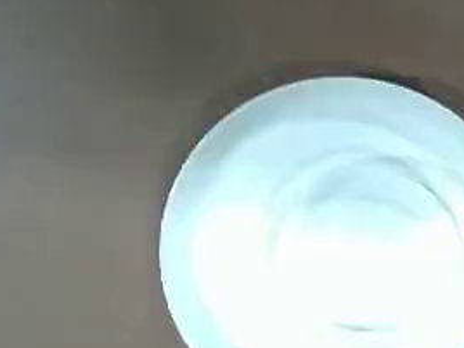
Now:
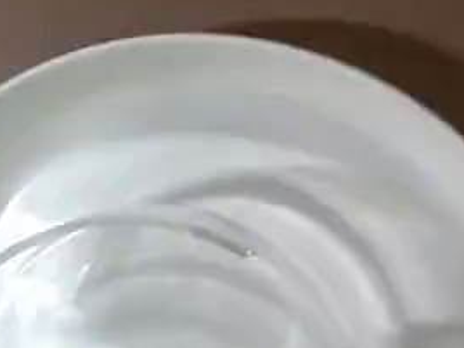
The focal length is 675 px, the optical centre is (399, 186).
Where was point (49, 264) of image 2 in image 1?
[271, 175]
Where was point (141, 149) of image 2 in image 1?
[331, 127]
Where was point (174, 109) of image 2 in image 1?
[354, 111]
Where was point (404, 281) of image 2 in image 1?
[446, 206]
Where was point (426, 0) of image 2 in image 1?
out of view
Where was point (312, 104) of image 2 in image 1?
[422, 120]
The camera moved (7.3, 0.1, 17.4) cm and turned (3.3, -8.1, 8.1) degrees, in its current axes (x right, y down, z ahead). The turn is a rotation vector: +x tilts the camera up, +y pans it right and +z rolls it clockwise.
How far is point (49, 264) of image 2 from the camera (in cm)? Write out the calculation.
Match in image 1: (271, 175)
Lens distortion: small
Corrected for the turn = (271, 175) rotated by (-3.3, 8.1, -8.1) degrees = (370, 225)
Parallax in x = 370 - 49 = 321 px
Pixels from centre = 370 - 399 = -29 px
Depth = (focal length * move right - pixels from centre * move ahead) / parallax = (675 * 7.3 - (-29) * 17.4) / 321 = (4927.5 - (-504.6)) / 321 = 5432.1 / 321 = 16.9 cm
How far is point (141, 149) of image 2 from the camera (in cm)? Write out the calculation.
Match in image 1: (331, 127)
Lens distortion: small
Corrected for the turn = (331, 127) rotated by (-3.3, 8.1, -8.1) degrees = (422, 170)
Parallax in x = 422 - 141 = 281 px
Pixels from centre = 422 - 399 = 23 px
Depth = (focal length * move right - pixels from centre * move ahead) / parallax = (675 * 7.3 - 23 * 17.4) / 281 = (4927.5 - 400.2) / 281 = 4527.3 / 281 = 16.1 cm
